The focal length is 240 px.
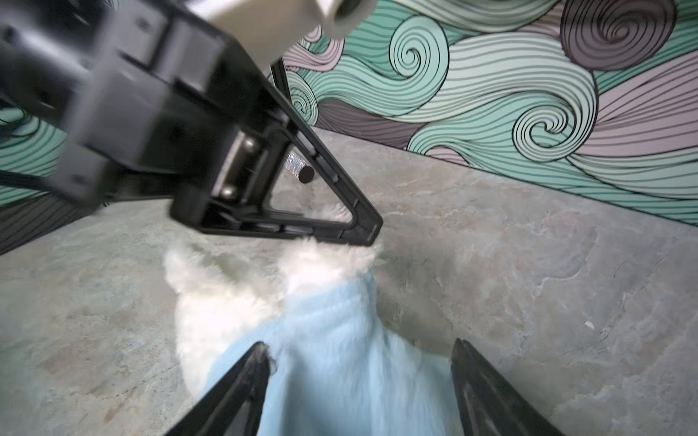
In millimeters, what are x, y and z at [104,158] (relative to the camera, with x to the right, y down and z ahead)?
(-75, -16, 73)

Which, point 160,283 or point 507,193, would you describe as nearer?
point 160,283

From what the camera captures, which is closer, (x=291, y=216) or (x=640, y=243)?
(x=291, y=216)

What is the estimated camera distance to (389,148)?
2.016 feet

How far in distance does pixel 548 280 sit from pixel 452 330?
150 millimetres

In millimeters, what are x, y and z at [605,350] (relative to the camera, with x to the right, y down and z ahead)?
(254, 132, 253)

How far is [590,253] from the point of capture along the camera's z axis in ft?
1.130

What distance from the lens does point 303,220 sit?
4.53 inches

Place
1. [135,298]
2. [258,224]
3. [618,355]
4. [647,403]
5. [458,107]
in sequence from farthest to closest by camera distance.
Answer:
1. [458,107]
2. [135,298]
3. [618,355]
4. [647,403]
5. [258,224]

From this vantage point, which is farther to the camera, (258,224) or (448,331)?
(448,331)

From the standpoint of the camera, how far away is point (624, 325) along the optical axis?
10.64 inches

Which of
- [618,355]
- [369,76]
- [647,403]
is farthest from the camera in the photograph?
[369,76]

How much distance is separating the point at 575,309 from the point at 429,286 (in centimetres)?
16.4

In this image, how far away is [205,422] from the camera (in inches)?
2.32

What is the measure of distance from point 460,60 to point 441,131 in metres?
0.136

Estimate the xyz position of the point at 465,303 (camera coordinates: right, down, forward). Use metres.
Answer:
(0.130, 0.103, 0.302)

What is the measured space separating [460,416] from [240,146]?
0.127 meters

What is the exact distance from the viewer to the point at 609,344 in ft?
0.842

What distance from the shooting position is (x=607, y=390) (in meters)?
0.228

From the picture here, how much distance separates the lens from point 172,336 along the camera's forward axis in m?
0.298

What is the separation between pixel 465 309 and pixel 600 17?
0.436 meters

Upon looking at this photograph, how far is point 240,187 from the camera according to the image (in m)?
0.108
